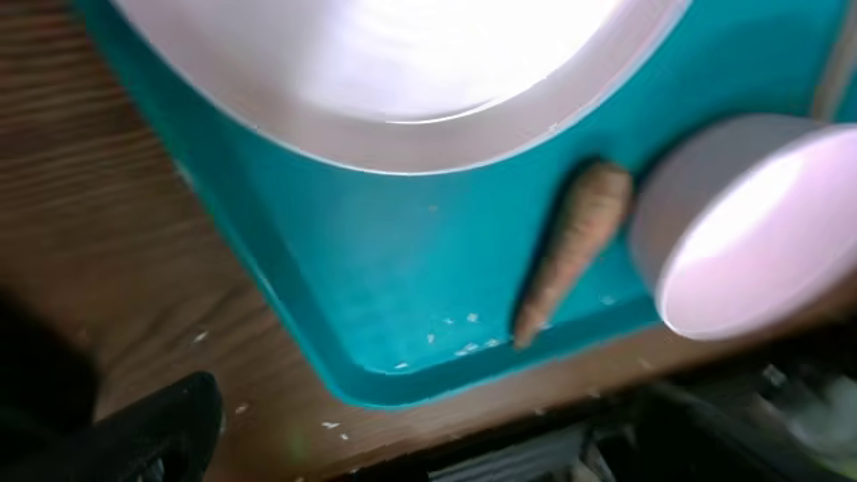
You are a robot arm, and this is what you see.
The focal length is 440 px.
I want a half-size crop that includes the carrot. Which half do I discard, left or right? Left.
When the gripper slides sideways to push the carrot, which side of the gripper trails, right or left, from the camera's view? Left.
